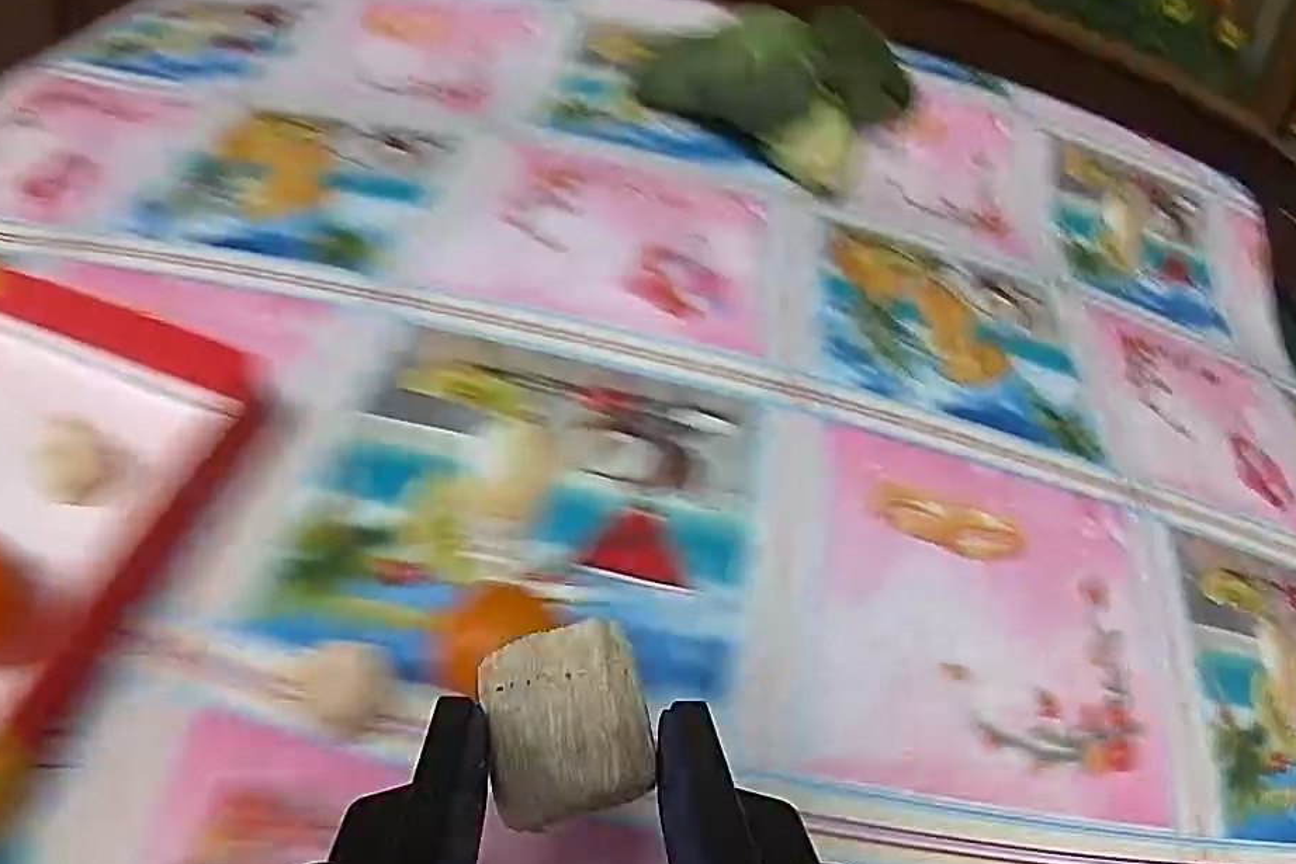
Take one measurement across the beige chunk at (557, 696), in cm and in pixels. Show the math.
Actual span ≈ 2.8 cm
Endpoints: (541, 631), (587, 814)
Span in the image = sqrt((587 - 541)^2 + (814 - 631)^2) = 189 px
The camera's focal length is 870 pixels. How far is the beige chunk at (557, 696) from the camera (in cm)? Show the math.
Distance = focal length * actual span / span in the image = 870 * 2.8 / 189 = 12.9 cm
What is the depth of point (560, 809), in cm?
12.0
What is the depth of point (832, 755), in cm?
19.9
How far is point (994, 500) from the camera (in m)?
0.264
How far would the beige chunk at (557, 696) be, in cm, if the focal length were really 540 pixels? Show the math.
Distance = focal length * actual span / span in the image = 540 * 2.8 / 189 = 8.0 cm
